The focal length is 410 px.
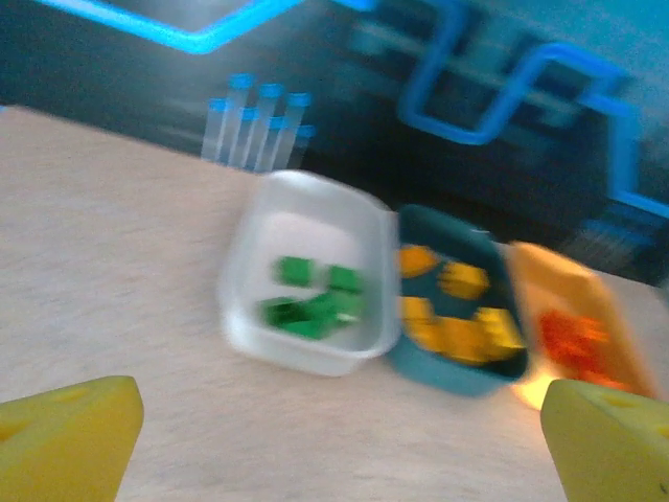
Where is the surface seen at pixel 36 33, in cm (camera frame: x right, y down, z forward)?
(-33.9, -24.6, 45.9)

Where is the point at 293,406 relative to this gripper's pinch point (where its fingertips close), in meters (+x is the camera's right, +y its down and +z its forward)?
(-0.038, 0.106, 0.272)

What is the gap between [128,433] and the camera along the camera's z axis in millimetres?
89

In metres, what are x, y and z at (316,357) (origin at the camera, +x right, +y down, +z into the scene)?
(-0.016, 0.094, 0.359)

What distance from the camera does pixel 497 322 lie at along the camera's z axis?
44.2 cm

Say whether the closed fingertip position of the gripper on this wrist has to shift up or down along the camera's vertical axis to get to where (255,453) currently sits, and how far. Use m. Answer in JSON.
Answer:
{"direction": "down", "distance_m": 0.130}

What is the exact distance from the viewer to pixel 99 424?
79mm

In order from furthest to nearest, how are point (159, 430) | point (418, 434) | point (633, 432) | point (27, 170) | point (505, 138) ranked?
point (505, 138) > point (27, 170) > point (418, 434) > point (159, 430) > point (633, 432)

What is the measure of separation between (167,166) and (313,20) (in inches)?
9.97

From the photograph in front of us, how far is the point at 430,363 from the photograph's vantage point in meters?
0.391

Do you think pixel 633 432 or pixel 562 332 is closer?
pixel 633 432

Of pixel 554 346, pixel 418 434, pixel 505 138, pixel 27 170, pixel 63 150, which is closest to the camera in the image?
pixel 418 434

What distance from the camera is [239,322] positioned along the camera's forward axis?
0.347 meters

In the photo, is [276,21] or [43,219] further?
[276,21]

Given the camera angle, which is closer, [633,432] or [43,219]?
[633,432]

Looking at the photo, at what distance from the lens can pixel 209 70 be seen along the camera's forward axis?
0.491m

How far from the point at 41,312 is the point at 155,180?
21.1cm

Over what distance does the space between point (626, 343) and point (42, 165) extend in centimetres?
73.5

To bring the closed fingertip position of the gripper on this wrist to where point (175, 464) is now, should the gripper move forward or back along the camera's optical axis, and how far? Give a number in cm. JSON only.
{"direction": "forward", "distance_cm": 20.9}

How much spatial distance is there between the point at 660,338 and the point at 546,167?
13.68 inches

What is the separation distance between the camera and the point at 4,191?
412 millimetres

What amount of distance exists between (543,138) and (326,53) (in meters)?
0.321

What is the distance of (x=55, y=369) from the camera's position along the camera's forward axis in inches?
12.49

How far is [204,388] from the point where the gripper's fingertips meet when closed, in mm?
292

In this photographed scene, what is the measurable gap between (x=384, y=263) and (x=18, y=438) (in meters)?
0.413

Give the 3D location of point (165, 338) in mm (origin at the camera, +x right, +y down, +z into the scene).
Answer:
(-152, 79, 366)

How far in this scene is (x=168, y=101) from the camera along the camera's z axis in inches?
20.31
